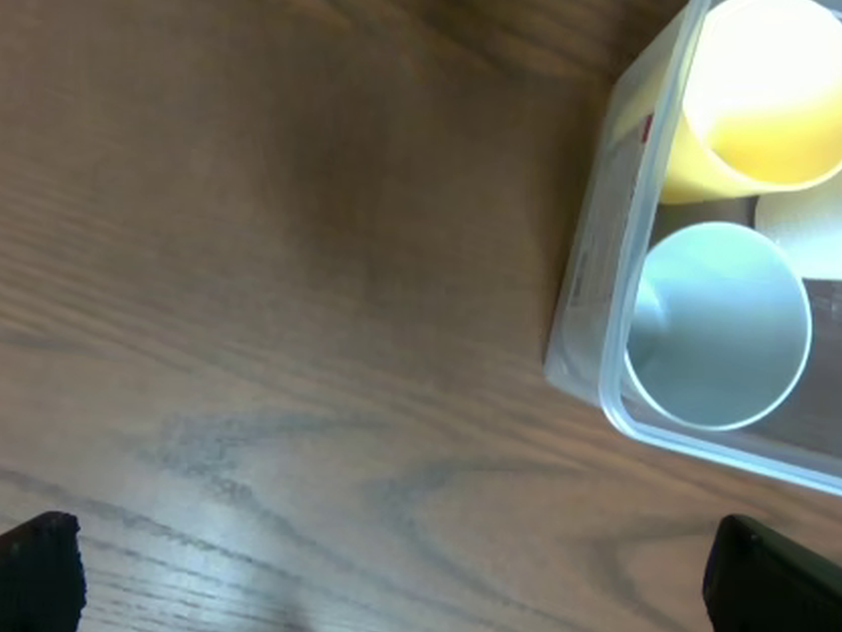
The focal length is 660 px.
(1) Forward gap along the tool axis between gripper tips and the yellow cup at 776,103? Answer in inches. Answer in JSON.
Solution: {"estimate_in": 8.4}
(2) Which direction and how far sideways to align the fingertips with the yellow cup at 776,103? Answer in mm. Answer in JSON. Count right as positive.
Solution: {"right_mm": 163}
